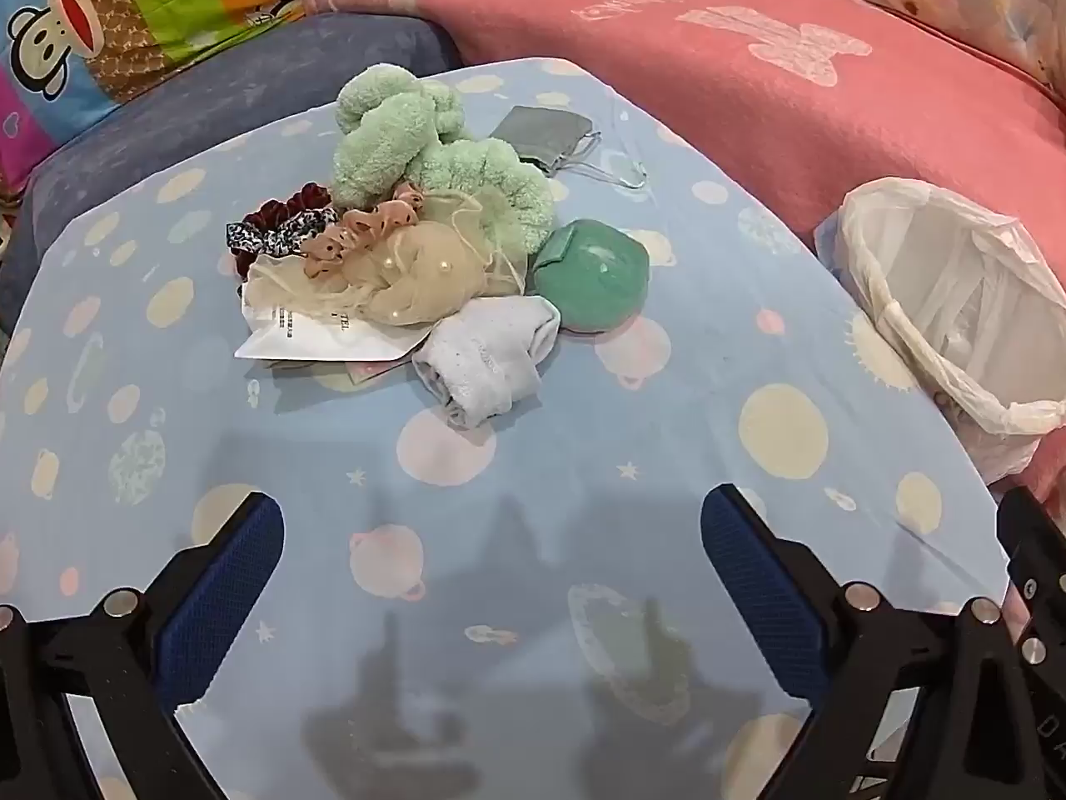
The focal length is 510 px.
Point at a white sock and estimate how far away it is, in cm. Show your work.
Position in the image: (487, 363)
Edge pixels: (463, 307), (527, 397)
Apparent size = √((527 − 463)² + (397 − 307)²) = 110 px
True size ≈ 5.2 cm
Depth = focal length × true size / apparent size = 510 × 5.2 / 110 = 24.1 cm
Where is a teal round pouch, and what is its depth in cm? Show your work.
Position in the image: (595, 284)
Edge pixels: (537, 252), (643, 305)
Apparent size = √((643 − 537)² + (305 − 252)²) = 119 px
True size ≈ 6.5 cm
Depth = focal length × true size / apparent size = 510 × 6.5 / 119 = 27.9 cm
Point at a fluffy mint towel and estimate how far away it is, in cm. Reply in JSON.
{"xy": [437, 151], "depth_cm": 26.8}
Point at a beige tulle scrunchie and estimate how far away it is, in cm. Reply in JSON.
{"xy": [420, 280], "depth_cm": 23.2}
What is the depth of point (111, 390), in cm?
29.1
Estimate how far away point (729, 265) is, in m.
0.302
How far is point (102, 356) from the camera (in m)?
0.314
